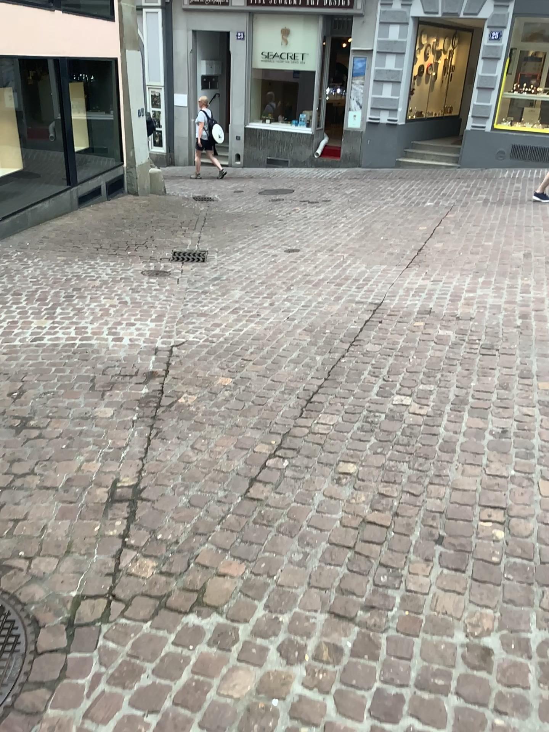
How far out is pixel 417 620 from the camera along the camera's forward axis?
6.19 feet

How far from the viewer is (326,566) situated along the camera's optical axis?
2.13 m

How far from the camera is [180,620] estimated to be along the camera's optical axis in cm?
194

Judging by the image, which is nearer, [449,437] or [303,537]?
[303,537]

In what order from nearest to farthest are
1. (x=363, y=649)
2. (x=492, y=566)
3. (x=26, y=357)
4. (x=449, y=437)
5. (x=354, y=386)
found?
(x=363, y=649) → (x=492, y=566) → (x=449, y=437) → (x=354, y=386) → (x=26, y=357)

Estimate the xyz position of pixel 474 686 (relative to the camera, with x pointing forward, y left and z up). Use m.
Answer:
(1.68, -0.56, -0.91)

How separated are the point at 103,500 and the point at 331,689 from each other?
127 centimetres

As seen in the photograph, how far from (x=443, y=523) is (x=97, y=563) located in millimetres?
1294

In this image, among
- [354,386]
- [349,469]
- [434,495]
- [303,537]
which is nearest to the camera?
[303,537]

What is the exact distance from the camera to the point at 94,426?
314 cm

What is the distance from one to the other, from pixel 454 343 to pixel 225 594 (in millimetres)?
2570

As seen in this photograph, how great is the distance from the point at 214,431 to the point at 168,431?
0.77 feet

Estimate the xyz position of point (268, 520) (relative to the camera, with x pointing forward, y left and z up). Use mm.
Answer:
(2393, 18, -639)

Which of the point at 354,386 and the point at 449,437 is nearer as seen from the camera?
the point at 449,437

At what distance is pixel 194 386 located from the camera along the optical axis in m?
3.60

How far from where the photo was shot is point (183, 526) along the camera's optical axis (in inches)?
94.0

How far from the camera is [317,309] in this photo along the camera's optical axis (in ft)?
15.7

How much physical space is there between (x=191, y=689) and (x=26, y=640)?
565 millimetres

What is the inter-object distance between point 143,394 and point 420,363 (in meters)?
1.69

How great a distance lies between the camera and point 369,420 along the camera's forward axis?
311 centimetres

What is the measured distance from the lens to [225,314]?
187 inches

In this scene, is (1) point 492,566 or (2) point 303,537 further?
(2) point 303,537

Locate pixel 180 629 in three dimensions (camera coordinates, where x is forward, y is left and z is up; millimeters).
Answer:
(1908, 293, -850)
